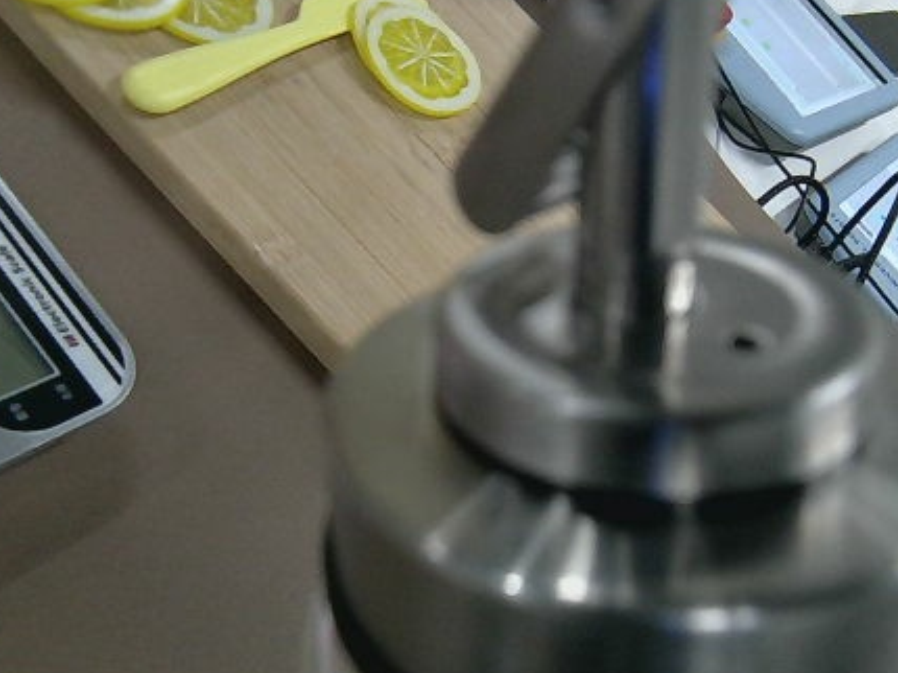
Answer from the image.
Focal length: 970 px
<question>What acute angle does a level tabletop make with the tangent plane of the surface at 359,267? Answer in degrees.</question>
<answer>1 deg</answer>
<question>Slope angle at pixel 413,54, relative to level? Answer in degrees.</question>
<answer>6 deg</answer>
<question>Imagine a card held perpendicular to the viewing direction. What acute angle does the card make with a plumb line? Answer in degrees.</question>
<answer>48 deg</answer>
